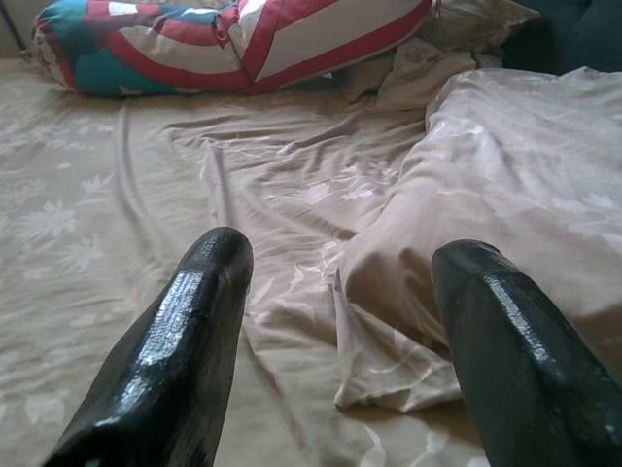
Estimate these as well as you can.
The z-distance from the camera to pixel (606, 232) is 32cm.
The estimated depth of pixel (278, 381) from the camera is 34cm.
Seen from the camera, pixel (587, 36) lies at a depth of 79cm.
Comparing pixel (206, 124) with pixel (176, 309), the nearer to the camera is pixel (176, 309).
